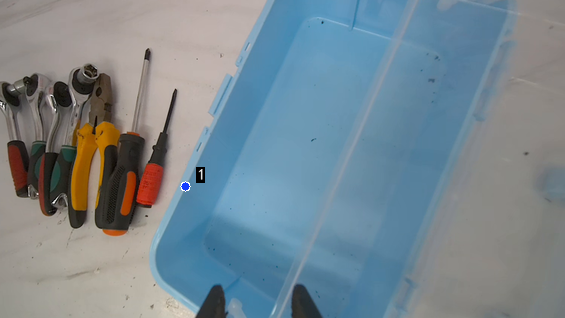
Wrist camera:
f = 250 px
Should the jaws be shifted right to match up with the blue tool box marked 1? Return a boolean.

False

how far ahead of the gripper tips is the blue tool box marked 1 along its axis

About 9.6 cm

